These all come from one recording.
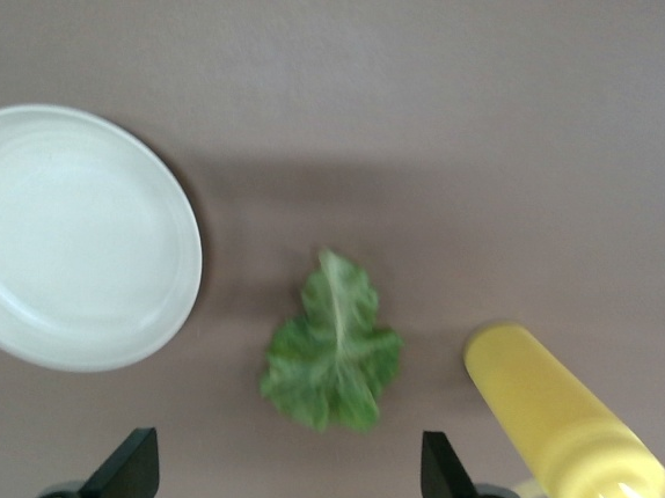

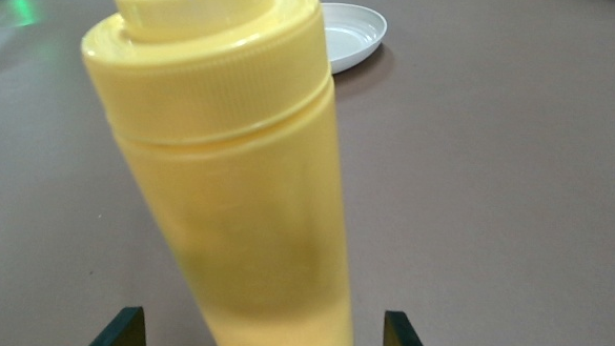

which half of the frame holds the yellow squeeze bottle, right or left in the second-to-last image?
Right.
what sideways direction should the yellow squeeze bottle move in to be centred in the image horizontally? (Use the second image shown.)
Right.
